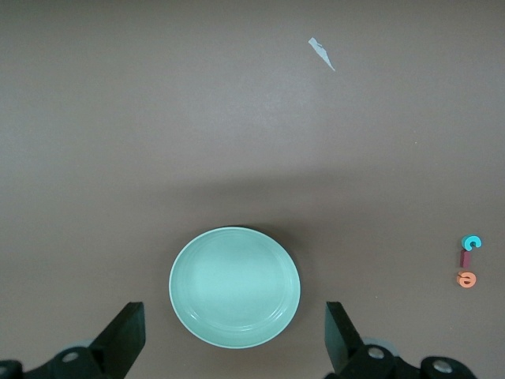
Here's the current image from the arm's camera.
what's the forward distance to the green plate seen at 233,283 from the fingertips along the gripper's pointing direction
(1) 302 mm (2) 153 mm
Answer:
1
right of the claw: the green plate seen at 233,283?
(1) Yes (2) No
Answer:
2
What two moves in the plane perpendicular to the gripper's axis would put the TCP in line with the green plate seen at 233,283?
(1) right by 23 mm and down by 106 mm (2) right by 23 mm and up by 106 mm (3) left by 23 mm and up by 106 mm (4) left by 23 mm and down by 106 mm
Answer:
4
